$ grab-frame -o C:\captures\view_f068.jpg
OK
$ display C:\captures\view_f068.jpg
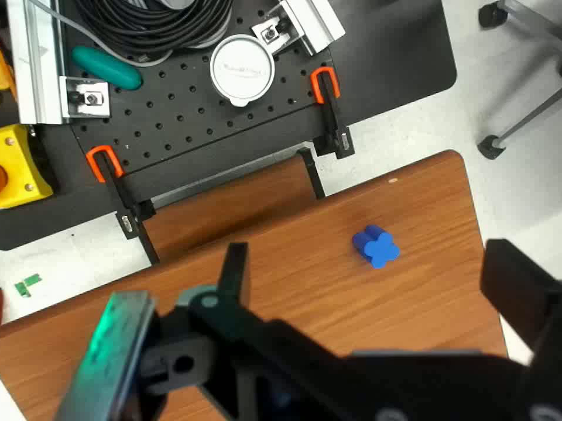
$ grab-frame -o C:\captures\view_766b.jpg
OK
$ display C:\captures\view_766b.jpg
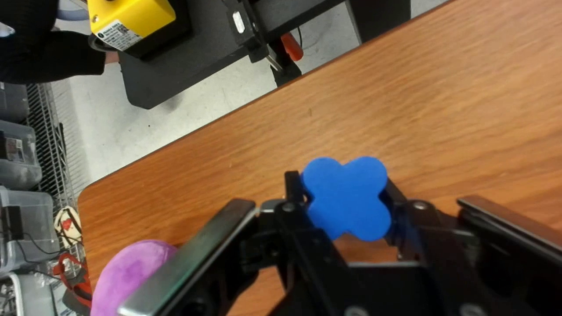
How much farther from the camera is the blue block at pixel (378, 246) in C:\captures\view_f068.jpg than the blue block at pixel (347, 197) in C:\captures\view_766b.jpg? 36.1 cm
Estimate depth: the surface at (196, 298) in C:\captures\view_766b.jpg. about 8.3 cm
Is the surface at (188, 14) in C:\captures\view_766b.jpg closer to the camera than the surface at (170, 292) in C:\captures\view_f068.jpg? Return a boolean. true
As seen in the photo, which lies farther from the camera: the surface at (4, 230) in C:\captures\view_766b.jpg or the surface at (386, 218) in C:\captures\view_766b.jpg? the surface at (4, 230) in C:\captures\view_766b.jpg
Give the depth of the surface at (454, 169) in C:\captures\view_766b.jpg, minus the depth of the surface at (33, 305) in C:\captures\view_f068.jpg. -102.4 cm
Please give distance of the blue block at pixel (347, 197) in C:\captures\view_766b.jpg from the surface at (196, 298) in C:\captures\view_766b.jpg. about 7.9 cm
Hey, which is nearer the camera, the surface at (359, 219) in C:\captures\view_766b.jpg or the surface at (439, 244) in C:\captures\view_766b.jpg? the surface at (439, 244) in C:\captures\view_766b.jpg
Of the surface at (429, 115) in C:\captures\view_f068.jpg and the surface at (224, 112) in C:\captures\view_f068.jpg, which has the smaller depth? the surface at (224, 112) in C:\captures\view_f068.jpg
